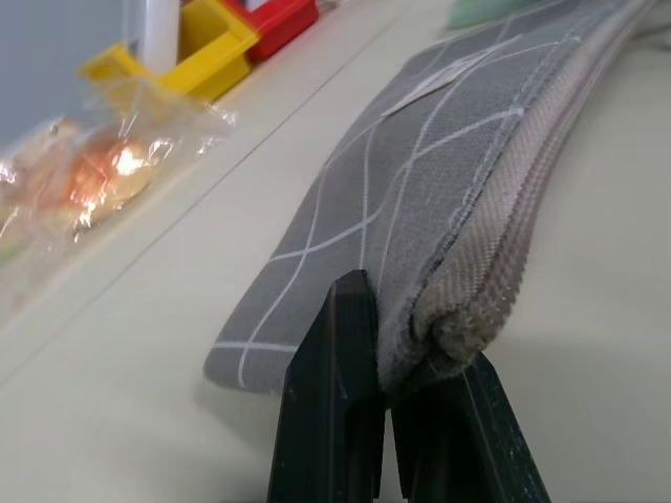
**Question:** Is the distance from the camera to the point at (x=26, y=240) greater than the distance to the point at (x=168, y=388)? (Y/N)
**Answer:** Y

**Question:** need distance the point at (x=173, y=379) to the point at (x=395, y=384)
Report lengths in centimeters. Roughly is fine. Digits only.
**Answer:** 11

**Question:** Tell me if the point at (x=138, y=131) is nearer to the camera than 20 centimeters. (Y/N)
**Answer:** N

